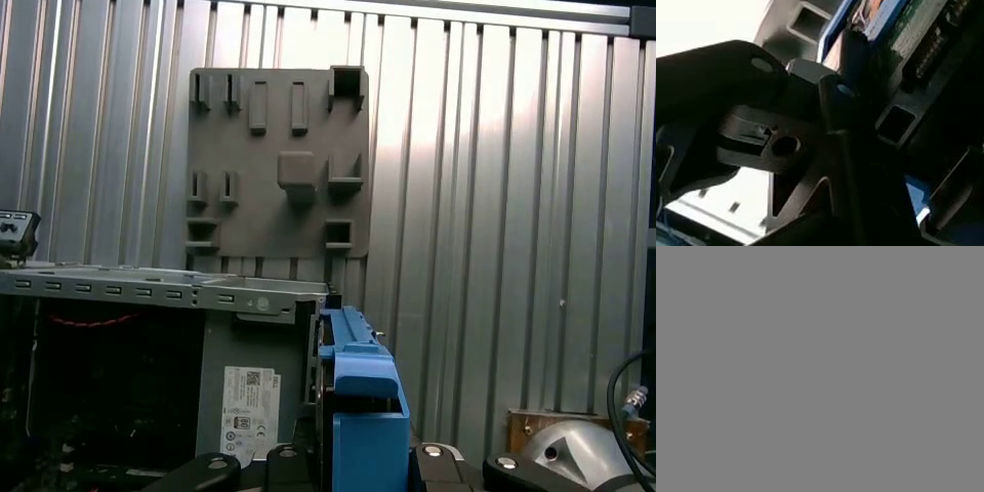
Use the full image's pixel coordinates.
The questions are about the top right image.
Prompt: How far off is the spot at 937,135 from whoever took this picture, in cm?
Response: ~12.8 centimeters

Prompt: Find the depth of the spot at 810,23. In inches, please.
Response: ~17.0 inches

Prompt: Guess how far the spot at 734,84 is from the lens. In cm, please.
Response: ~10.5 centimeters

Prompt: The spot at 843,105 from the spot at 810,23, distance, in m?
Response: ~0.329 meters

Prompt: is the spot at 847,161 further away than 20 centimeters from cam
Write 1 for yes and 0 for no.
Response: 0

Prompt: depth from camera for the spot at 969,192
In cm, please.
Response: ~11.8 centimeters

